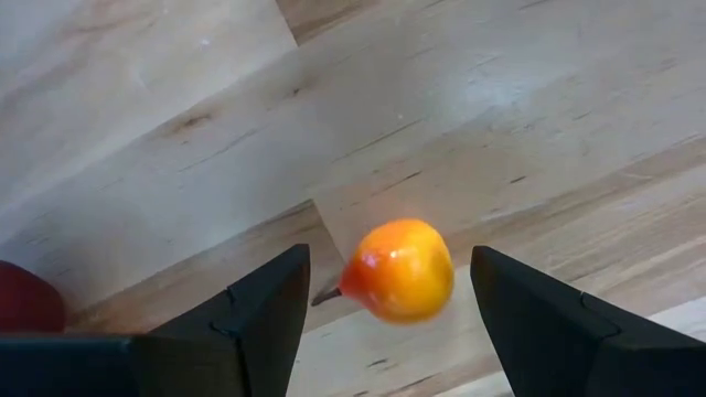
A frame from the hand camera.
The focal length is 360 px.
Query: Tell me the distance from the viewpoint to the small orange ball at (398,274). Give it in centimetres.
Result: Its depth is about 10.4 centimetres.
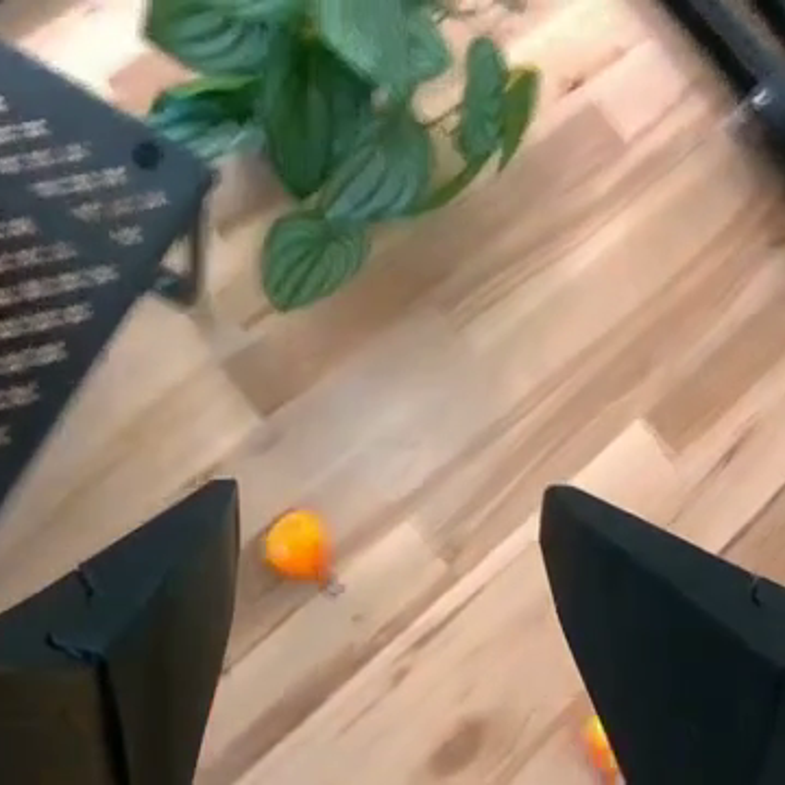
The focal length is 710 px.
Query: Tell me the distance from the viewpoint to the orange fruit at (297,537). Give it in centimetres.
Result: Its depth is about 34.8 centimetres.
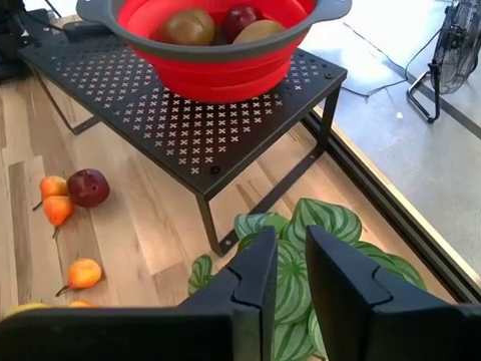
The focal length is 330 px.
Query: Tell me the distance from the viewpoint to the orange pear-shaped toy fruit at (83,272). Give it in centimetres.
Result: Its depth is about 33.7 centimetres.
